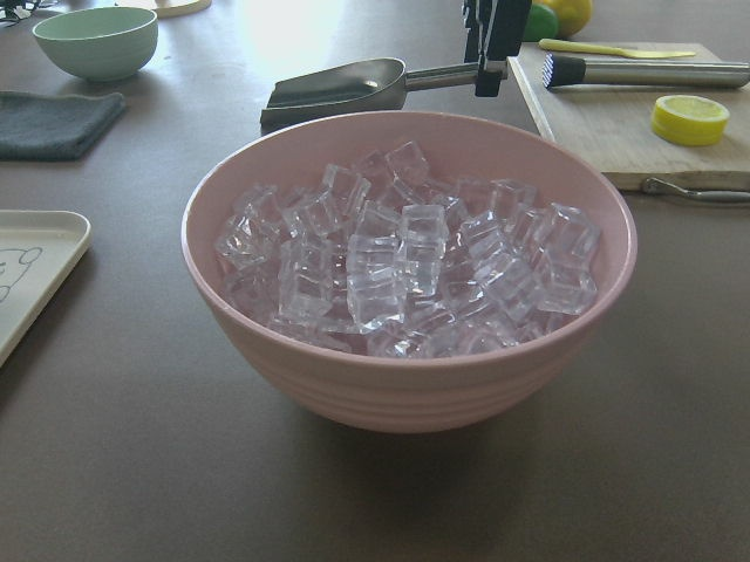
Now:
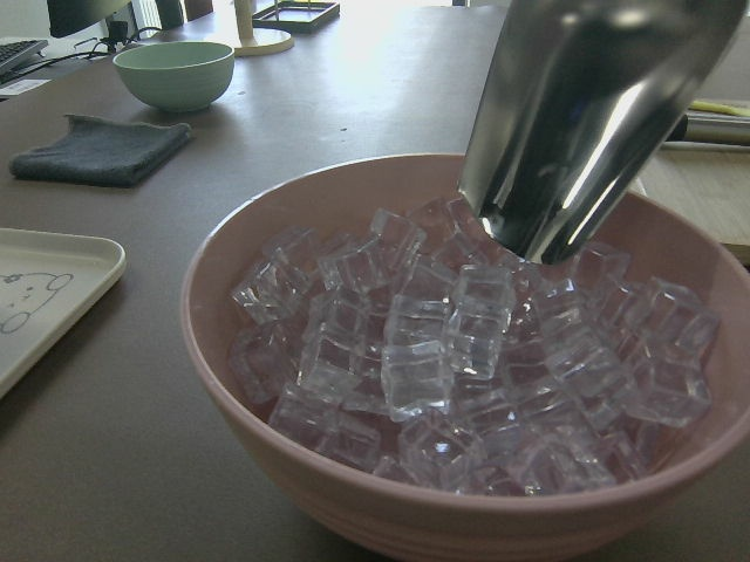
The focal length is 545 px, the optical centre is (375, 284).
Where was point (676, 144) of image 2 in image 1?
[577, 87]
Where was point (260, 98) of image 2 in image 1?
[188, 62]
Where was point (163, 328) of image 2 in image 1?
[140, 287]
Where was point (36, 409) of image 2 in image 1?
[39, 366]
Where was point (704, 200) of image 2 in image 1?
[601, 136]
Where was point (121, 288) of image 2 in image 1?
[91, 256]
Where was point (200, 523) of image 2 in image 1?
[209, 437]
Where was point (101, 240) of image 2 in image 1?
[62, 213]
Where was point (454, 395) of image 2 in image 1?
[406, 310]
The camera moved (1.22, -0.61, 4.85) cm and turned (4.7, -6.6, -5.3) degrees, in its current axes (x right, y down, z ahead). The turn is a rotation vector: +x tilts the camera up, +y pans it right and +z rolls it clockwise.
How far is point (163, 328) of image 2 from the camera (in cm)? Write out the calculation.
Match in image 1: (140, 287)
Lens distortion: small
Without the rotation = (140, 287) rotated by (-4.7, 6.6, 5.3) degrees = (209, 313)
Shift in x = 209 - 163 = 46 px
Pixels from centre = 209 - 375 = -166 px
Depth = (focal length * move right - pixels from centre * move ahead) / shift = (545 * 1.22 - (-166) * 4.85) / 46 = (664.9 - (-805.1)) / 46 = 1470 / 46 = 32.0 cm
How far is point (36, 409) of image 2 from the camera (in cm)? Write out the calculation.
Match in image 1: (39, 366)
Lens distortion: small
Without the rotation = (39, 366) rotated by (-4.7, 6.6, 5.3) degrees = (109, 379)
Shift in x = 109 - 36 = 73 px
Pixels from centre = 109 - 375 = -266 px
Depth = (focal length * move right - pixels from centre * move ahead) / shift = (545 * 1.22 - (-266) * 4.85) / 73 = (664.9 - (-1290.1)) / 73 = 1955 / 73 = 26.8 cm
